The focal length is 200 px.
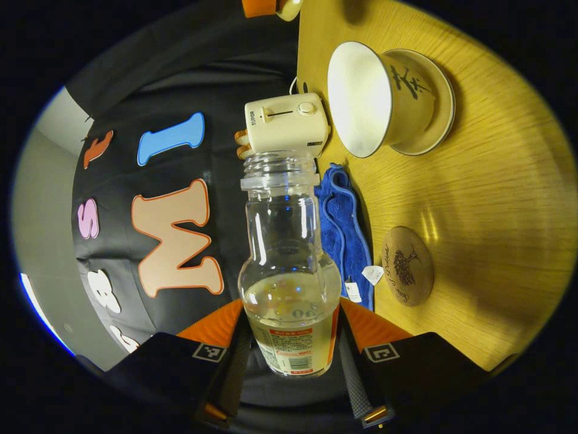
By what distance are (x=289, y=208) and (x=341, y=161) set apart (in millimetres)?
260

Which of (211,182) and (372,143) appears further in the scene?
(211,182)

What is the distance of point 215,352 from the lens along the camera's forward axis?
64mm

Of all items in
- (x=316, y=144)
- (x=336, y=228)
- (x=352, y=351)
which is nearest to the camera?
(x=352, y=351)

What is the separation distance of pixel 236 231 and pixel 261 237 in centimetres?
43.1

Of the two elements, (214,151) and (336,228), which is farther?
(214,151)

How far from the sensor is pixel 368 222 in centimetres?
23.6

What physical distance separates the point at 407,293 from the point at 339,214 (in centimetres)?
14.4

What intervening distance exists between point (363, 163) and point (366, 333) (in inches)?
8.56

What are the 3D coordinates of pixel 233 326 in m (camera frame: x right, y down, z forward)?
(-0.035, 0.075, 0.096)

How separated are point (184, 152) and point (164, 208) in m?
0.208

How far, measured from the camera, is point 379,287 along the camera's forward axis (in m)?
0.214

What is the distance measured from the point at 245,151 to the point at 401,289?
16.31 inches

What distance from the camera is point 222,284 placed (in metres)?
0.496

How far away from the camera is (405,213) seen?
0.491 feet

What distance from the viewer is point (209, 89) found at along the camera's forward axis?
52.7cm

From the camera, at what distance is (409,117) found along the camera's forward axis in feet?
0.224

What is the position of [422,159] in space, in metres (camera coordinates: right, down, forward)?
(0.099, -0.050, 0.113)

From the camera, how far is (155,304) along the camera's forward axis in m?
0.477

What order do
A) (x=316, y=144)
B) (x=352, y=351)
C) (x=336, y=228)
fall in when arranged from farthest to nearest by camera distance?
(x=316, y=144), (x=336, y=228), (x=352, y=351)

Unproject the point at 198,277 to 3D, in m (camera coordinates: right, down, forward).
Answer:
(-0.263, 0.197, 0.492)

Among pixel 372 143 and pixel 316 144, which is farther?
pixel 316 144

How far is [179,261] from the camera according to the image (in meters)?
0.491
